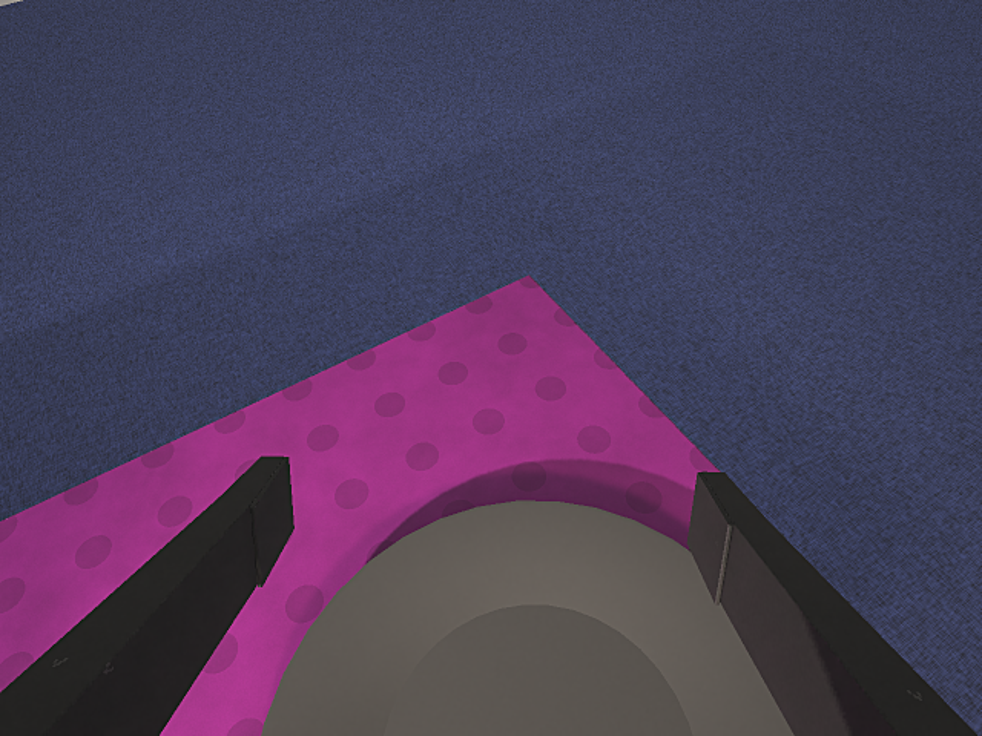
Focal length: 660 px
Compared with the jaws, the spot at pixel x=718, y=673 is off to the right.
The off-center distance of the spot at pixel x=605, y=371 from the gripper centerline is 7.5 cm to the right.
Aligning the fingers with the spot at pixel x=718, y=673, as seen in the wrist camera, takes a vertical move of 17.8 cm down.
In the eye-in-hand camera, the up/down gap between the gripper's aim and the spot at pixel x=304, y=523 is 15.1 cm down.
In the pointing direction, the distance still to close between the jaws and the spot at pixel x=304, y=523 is 23.0 cm.
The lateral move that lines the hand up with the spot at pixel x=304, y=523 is 12.0 cm to the left.
